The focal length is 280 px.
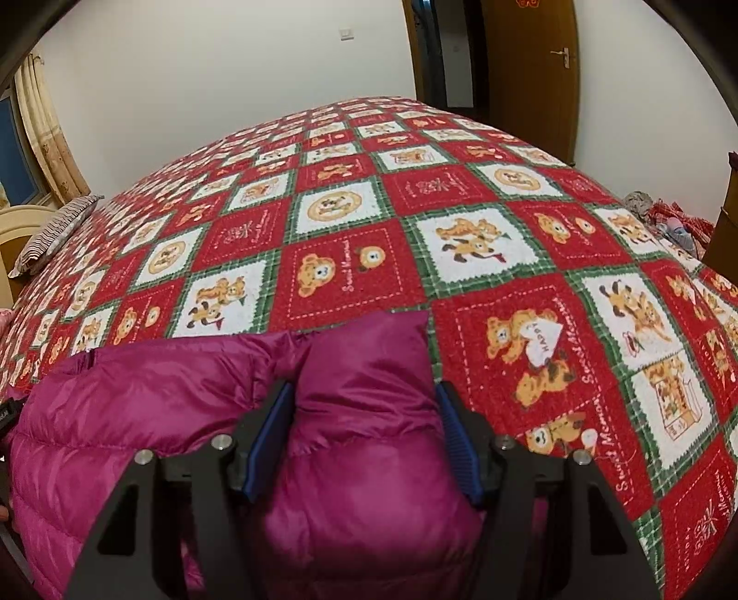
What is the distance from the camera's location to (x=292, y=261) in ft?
0.66

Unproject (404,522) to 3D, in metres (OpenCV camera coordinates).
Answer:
(0.013, 0.062, 0.068)

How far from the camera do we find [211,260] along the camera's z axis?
22.7cm

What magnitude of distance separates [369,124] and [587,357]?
53.8 cm

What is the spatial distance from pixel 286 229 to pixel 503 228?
0.18 metres

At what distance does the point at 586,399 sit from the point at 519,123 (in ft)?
7.83

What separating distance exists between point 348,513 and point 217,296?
0.18 metres

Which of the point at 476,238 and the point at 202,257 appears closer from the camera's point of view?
the point at 476,238

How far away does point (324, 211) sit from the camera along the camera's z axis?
0.24 m

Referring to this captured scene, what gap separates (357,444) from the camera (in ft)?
0.30

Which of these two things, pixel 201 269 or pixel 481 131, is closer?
pixel 201 269

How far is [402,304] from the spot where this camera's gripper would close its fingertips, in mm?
54

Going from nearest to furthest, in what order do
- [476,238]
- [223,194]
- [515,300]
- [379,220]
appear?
1. [515,300]
2. [476,238]
3. [379,220]
4. [223,194]

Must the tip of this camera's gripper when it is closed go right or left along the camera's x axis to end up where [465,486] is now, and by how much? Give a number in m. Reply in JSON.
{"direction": "right", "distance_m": 0.029}

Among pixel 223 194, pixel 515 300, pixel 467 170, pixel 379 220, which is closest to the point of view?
pixel 515 300

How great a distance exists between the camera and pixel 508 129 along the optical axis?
1718 millimetres

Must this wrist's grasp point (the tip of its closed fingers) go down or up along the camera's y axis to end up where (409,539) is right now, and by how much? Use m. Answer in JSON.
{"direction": "down", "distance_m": 0.031}

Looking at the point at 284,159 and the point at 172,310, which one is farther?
the point at 284,159

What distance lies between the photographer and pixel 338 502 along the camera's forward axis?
74mm

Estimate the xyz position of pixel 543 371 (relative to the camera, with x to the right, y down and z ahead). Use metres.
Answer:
(0.085, 0.026, 0.112)

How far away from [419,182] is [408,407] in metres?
0.23

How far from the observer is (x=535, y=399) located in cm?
10.5

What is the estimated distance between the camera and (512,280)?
0.496ft

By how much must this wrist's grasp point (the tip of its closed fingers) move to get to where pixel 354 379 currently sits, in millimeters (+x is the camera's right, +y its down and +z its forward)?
(-4, -13, -26)

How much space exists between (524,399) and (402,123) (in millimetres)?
516

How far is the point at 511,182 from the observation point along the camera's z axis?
236 millimetres

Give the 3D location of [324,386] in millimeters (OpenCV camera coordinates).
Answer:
(-14, 26, 104)
